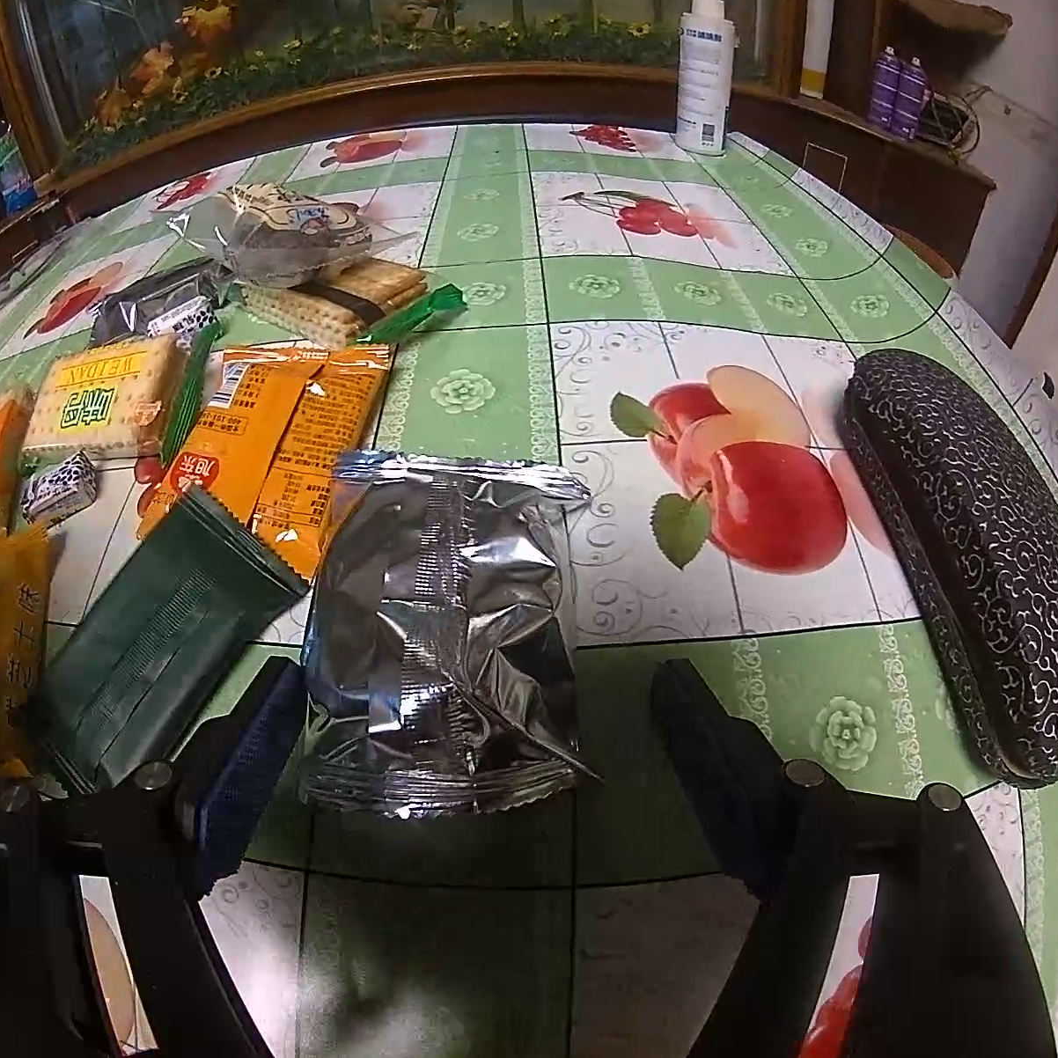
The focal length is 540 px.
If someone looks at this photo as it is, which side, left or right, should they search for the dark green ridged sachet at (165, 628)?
left
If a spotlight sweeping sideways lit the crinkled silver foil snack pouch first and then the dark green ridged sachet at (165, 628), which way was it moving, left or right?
left
